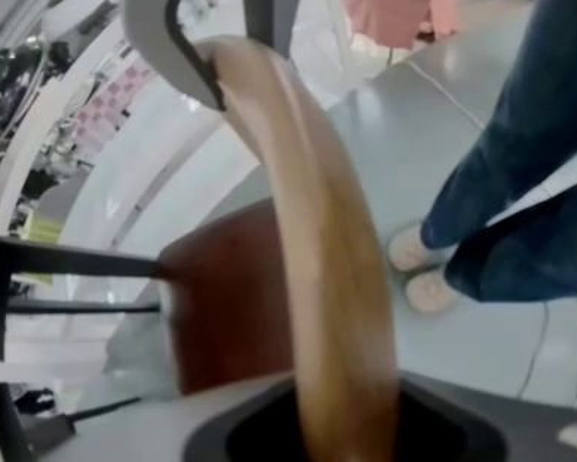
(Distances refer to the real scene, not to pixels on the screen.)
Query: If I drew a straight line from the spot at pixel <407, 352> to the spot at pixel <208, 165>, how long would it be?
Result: 1409 millimeters
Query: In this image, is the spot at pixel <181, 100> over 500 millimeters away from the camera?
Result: yes
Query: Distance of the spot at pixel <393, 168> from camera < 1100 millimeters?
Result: yes
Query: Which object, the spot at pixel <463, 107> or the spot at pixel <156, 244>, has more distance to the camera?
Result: the spot at pixel <156, 244>
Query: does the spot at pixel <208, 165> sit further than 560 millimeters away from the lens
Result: yes
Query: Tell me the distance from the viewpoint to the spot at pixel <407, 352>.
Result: 564 millimeters
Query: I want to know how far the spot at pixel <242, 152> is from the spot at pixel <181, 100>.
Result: 486 millimeters
